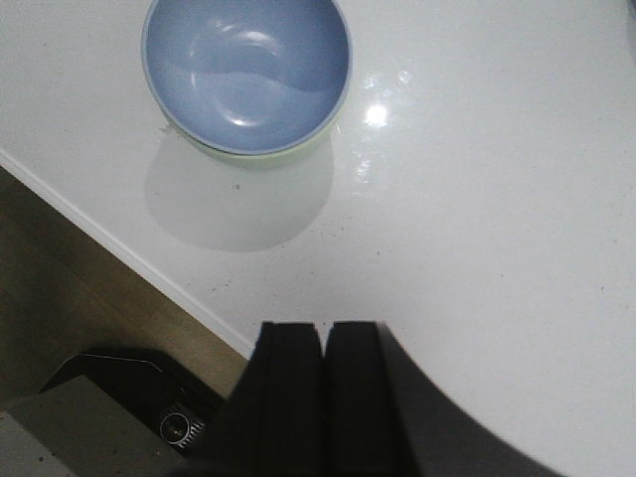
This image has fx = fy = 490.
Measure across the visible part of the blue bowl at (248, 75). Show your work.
Actual span ≈ 13.4 cm
Edge pixels: (146, 78), (348, 78)
Span in the image = 348 − 146 = 202 px
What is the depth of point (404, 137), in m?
0.395
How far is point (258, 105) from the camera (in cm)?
39.0
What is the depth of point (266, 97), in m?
0.390
